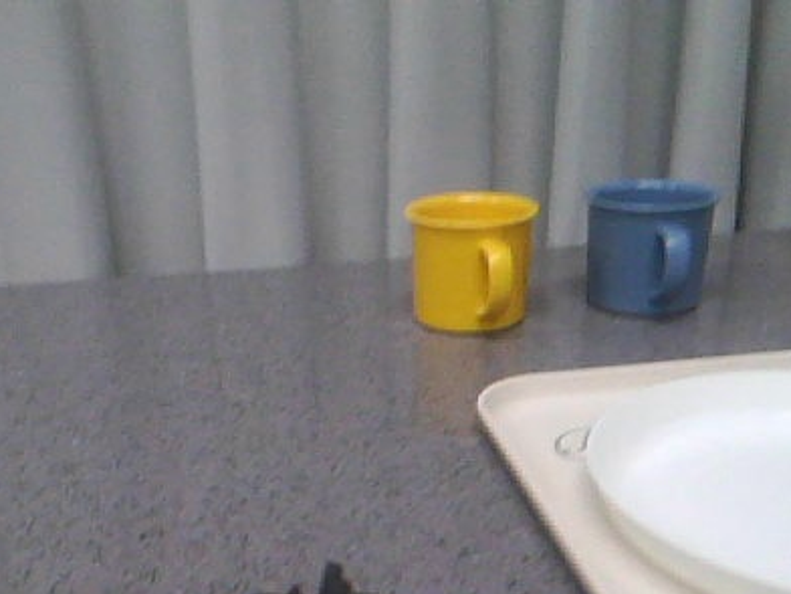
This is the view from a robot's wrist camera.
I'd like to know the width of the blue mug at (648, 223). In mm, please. 66 millimetres.
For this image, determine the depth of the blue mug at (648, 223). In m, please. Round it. 0.56 metres.
